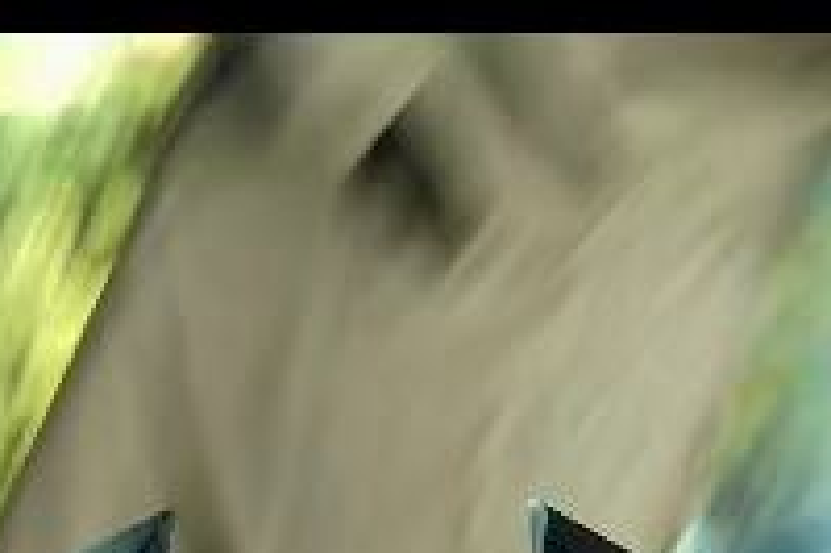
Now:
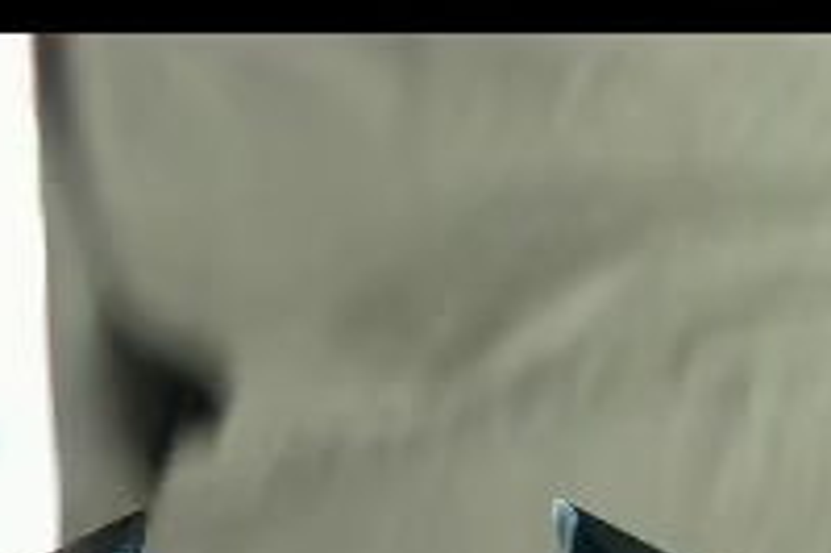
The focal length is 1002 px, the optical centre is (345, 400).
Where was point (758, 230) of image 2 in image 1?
out of view
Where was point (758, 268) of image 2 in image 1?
out of view
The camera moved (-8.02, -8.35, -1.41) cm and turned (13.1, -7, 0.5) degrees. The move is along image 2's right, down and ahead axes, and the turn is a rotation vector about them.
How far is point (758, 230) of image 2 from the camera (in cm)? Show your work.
Same point in image 1: out of view, so can't triangulate
Estimated depth ~ 34.1 cm
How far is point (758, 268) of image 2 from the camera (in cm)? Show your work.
Same point in image 1: out of view, so can't triangulate
Estimated depth ~ 34.3 cm
